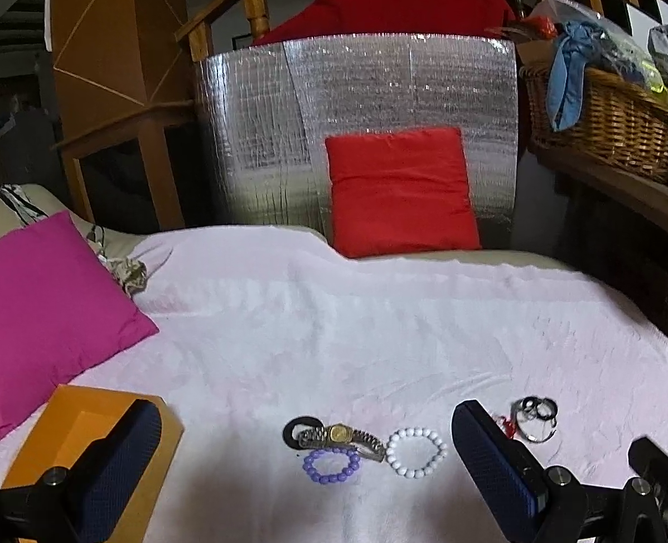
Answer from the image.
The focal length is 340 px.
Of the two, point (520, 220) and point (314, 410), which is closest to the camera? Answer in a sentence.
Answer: Between point (314, 410) and point (520, 220), the nearer to the camera turns out to be point (314, 410).
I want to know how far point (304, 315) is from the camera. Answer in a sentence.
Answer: Along the camera's viewing axis, point (304, 315) is 0.579 metres out.
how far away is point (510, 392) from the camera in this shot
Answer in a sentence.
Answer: Measured from the camera, point (510, 392) is 0.374 metres away.
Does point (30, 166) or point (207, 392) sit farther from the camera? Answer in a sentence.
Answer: Between point (30, 166) and point (207, 392), the object deeper in the scene is point (30, 166).
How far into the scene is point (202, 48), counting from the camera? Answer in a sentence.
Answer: The camera is separated from point (202, 48) by 0.923 metres.
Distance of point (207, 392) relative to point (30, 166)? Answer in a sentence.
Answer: Point (30, 166) and point (207, 392) are 4.438 metres apart.
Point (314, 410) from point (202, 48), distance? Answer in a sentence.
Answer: A straight line from point (314, 410) to point (202, 48) would be 1.153 metres long.
